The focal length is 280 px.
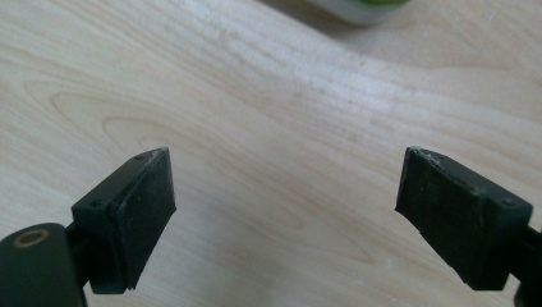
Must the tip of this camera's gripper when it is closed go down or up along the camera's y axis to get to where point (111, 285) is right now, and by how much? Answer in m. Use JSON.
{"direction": "down", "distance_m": 0.024}

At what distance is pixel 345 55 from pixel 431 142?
71 millimetres

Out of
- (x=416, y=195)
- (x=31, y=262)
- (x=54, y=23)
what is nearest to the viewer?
(x=31, y=262)

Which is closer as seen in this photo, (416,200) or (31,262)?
(31,262)

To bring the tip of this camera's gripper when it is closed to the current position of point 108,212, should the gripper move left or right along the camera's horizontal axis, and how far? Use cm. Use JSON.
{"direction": "left", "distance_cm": 4.2}

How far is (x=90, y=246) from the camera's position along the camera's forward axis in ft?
0.191

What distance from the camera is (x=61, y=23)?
14.4 centimetres

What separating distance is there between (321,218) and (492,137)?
0.111 m

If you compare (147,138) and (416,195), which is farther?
(147,138)

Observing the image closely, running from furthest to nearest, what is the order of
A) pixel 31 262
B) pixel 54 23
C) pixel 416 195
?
pixel 54 23 → pixel 416 195 → pixel 31 262

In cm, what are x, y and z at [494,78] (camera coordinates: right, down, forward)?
(12.8, -4.3, 15.7)

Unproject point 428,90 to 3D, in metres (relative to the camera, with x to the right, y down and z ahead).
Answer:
(0.090, -0.036, 0.157)

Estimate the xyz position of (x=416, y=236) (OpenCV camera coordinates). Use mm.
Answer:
(88, 50, 167)

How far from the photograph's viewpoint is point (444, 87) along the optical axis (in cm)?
15.7

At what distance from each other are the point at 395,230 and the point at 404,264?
2.2 cm

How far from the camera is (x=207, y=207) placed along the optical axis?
160mm

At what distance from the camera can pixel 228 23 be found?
0.482 feet

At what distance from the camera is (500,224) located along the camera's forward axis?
6.1 cm

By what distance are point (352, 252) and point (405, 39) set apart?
126 millimetres

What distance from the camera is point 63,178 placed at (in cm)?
15.4

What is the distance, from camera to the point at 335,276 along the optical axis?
16.8 cm

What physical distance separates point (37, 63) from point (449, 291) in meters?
0.272

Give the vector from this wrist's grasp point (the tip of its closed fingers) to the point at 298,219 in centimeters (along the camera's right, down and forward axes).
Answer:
(0.8, 3.2, 5.0)

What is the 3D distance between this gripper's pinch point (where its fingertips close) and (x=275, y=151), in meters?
0.046

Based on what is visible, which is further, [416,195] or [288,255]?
[288,255]

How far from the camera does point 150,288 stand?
16.4 cm

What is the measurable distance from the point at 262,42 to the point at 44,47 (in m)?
0.116
